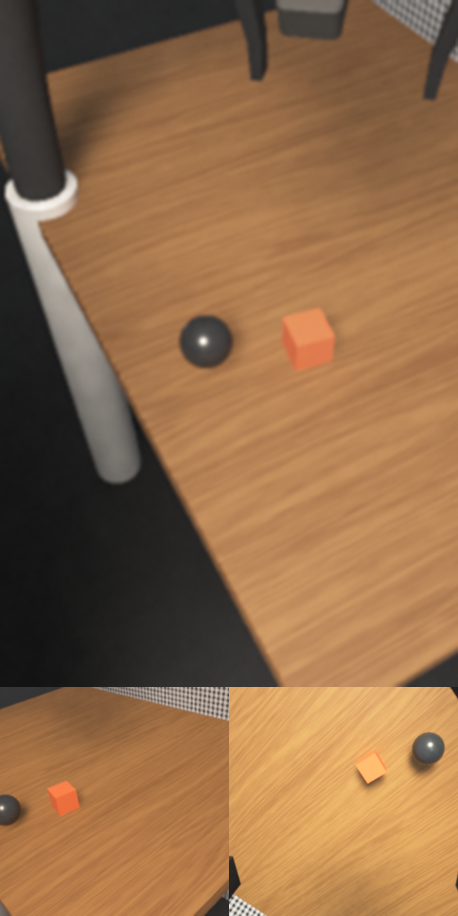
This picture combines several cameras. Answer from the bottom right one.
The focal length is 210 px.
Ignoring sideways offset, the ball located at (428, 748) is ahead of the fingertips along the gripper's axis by 28 centimeters.
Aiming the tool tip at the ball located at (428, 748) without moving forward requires 11 centimeters to the right and 2 centimeters up.
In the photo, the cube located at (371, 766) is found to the right of the gripper.
